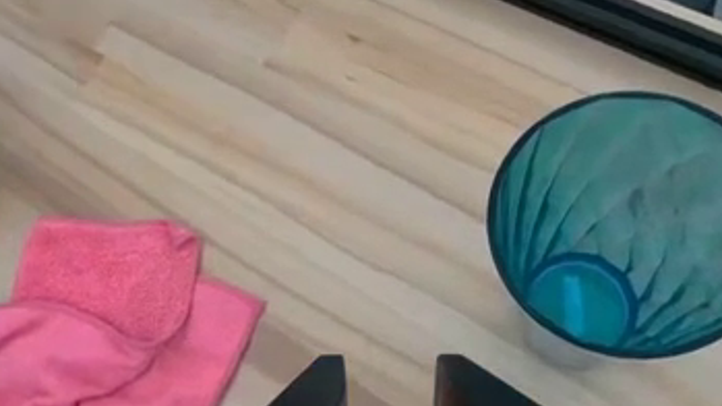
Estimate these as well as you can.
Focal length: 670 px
The teal tumbler at (638,220) lies ahead of the gripper tips, along the gripper axis, by 20 cm.
The TCP must translate sideways to align with the teal tumbler at (638,220), by 13 cm right.
